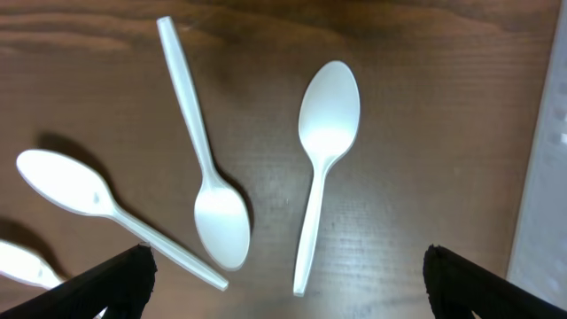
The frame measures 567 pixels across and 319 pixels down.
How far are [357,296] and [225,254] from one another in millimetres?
106

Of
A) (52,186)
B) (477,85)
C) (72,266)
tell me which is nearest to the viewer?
(477,85)

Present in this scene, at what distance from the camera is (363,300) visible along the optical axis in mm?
222

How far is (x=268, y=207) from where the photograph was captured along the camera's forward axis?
204 mm

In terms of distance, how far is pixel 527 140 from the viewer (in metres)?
0.179

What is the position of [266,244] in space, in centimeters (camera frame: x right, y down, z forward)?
(-1.5, 6.2, 21.3)

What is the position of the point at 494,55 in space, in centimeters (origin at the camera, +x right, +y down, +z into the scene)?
(12.2, -6.1, 16.6)

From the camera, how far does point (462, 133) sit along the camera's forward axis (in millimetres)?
180

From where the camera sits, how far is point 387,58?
17.1cm

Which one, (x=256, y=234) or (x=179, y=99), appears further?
(x=256, y=234)

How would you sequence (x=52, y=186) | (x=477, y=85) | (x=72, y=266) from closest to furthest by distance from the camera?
(x=477, y=85), (x=52, y=186), (x=72, y=266)

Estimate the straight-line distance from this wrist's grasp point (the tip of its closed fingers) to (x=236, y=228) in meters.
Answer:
0.112

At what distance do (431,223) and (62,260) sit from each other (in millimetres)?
286

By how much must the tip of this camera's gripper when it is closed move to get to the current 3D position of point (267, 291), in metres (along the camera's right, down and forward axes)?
(-0.013, 0.070, 0.130)

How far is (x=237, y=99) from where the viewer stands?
0.183 metres

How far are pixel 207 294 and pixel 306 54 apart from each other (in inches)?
7.70

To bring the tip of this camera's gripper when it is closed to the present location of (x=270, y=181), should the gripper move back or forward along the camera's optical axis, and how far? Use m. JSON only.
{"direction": "forward", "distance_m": 0.102}

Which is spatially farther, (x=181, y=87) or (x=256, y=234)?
(x=256, y=234)

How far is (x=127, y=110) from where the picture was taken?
19.0 cm

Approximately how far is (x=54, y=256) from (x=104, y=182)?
8.7cm

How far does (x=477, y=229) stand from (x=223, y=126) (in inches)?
7.43

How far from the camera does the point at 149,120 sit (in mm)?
191

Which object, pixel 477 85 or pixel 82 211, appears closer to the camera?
pixel 477 85

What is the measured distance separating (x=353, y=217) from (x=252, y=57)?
126mm

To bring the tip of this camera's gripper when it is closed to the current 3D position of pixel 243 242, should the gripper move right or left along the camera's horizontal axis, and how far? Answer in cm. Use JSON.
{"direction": "left", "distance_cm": 2.9}

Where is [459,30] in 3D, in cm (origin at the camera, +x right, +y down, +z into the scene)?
(10.0, -7.4, 16.4)

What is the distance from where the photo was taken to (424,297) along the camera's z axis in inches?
8.55
